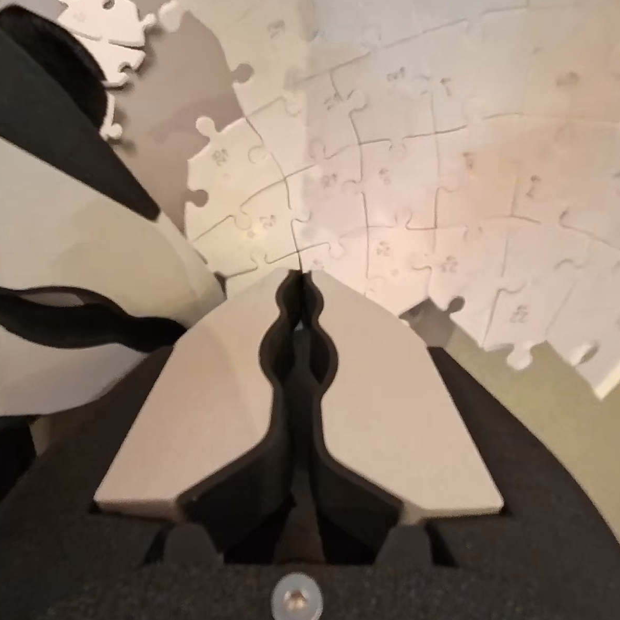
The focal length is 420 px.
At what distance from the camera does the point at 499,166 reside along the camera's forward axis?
4.39 inches

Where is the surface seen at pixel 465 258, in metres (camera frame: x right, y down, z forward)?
(0.045, -0.015, 0.124)

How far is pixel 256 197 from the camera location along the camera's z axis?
138mm

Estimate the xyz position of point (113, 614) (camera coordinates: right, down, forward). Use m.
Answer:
(-0.022, 0.034, 0.047)

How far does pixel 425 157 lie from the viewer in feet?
0.404

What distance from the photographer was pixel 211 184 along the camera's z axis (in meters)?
0.135

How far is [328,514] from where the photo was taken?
7.6 cm

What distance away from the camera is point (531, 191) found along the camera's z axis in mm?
107

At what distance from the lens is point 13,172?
0.234ft

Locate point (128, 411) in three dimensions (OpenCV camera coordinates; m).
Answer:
(-0.034, 0.019, 0.077)

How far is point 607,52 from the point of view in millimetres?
84

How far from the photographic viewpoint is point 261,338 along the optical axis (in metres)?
0.096
